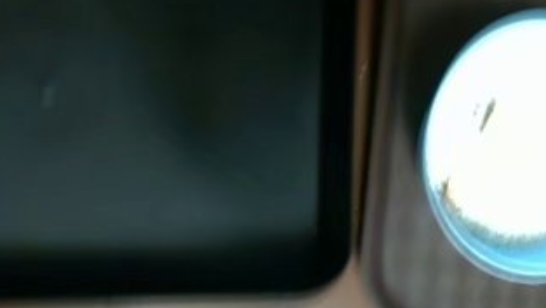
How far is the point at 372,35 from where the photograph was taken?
29.0 centimetres

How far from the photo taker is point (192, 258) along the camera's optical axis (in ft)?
0.916

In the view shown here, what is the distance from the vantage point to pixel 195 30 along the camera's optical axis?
284 millimetres

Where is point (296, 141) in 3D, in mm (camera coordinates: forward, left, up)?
(285, -12, 6)

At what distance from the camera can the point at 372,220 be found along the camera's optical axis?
28.6 cm

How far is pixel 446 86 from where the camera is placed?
257 mm

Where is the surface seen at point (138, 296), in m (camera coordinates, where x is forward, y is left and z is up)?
(0.273, 0.062, -0.067)

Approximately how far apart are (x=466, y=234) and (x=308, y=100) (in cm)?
10.3

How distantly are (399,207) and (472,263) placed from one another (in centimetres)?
5.2

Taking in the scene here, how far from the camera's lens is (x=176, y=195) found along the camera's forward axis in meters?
0.280

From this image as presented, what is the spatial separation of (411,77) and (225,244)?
0.127 metres

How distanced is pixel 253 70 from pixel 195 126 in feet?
0.126

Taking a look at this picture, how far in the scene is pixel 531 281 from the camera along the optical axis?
29.1 cm

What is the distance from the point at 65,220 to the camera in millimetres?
276

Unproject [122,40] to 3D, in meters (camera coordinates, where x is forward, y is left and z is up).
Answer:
(0.281, 0.067, 0.051)

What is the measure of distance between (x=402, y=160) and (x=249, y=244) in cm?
8.9

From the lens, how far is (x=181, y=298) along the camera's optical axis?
0.274 meters

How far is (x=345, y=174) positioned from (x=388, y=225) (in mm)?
37
